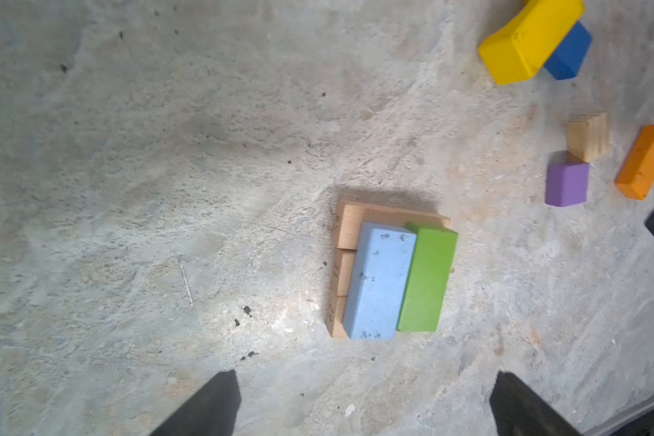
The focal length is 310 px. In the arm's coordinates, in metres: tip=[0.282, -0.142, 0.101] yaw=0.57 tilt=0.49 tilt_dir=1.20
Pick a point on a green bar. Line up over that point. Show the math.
Green bar: at (435, 239)
Going straight down, the gripper lands at: (297, 272)
Gap right in the image ~ 0.075 m
Gap up in the image ~ 0.019 m
Image right, in the arm's axes = (cos(yaw), sin(yaw)) = (cos(0.57), sin(0.57)) = (0.842, 0.540)
Image up, in the arm's axes = (-sin(yaw), cos(yaw)) = (-0.540, 0.842)
Move = gap right * image right + gap up * image up = 0.075 * (0.842, 0.540) + 0.019 * (-0.540, 0.842) = (0.053, 0.056) m
Goal = tip + move = (0.282, -0.142) + (0.053, 0.056) = (0.335, -0.086) m
Distance to move = sqrt(0.053**2 + 0.056**2) = 0.077 m
Lined up before the move (within 0.02 m)? 0.077 >= 0.02, so no
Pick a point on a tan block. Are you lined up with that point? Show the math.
Tan block: at (589, 129)
Going straight down, the gripper lands at: (297, 272)
Gap right in the image ~ 0.224 m
Gap up in the image ~ 0.080 m
Image right, in the arm's axes = (cos(yaw), sin(yaw)) = (cos(0.57), sin(0.57)) = (0.842, 0.540)
Image up, in the arm's axes = (-sin(yaw), cos(yaw)) = (-0.540, 0.842)
Move = gap right * image right + gap up * image up = 0.224 * (0.842, 0.540) + 0.080 * (-0.540, 0.842) = (0.145, 0.188) m
Goal = tip + move = (0.282, -0.142) + (0.145, 0.188) = (0.427, 0.046) m
Distance to move = sqrt(0.145**2 + 0.188**2) = 0.237 m
Lined up (within 0.02 m)? 0.237 >= 0.02, so no
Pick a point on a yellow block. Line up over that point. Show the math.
Yellow block: at (518, 49)
Going straight down, the gripper lands at: (297, 272)
Gap right in the image ~ 0.127 m
Gap up in the image ~ 0.120 m
Image right, in the arm's axes = (cos(yaw), sin(yaw)) = (cos(0.57), sin(0.57)) = (0.842, 0.540)
Image up, in the arm's axes = (-sin(yaw), cos(yaw)) = (-0.540, 0.842)
Move = gap right * image right + gap up * image up = 0.127 * (0.842, 0.540) + 0.120 * (-0.540, 0.842) = (0.042, 0.170) m
Goal = tip + move = (0.282, -0.142) + (0.042, 0.170) = (0.324, 0.028) m
Distance to move = sqrt(0.042**2 + 0.170**2) = 0.175 m
Lined up before the move (within 0.02 m)? 0.175 >= 0.02, so no
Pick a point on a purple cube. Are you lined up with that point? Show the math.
Purple cube: at (567, 175)
Going straight down, the gripper lands at: (297, 272)
Gap right in the image ~ 0.205 m
Gap up in the image ~ 0.048 m
Image right, in the arm's axes = (cos(yaw), sin(yaw)) = (cos(0.57), sin(0.57)) = (0.842, 0.540)
Image up, in the arm's axes = (-sin(yaw), cos(yaw)) = (-0.540, 0.842)
Move = gap right * image right + gap up * image up = 0.205 * (0.842, 0.540) + 0.048 * (-0.540, 0.842) = (0.147, 0.151) m
Goal = tip + move = (0.282, -0.142) + (0.147, 0.151) = (0.429, 0.009) m
Distance to move = sqrt(0.147**2 + 0.151**2) = 0.211 m
Lined up (within 0.02 m)? 0.211 >= 0.02, so no
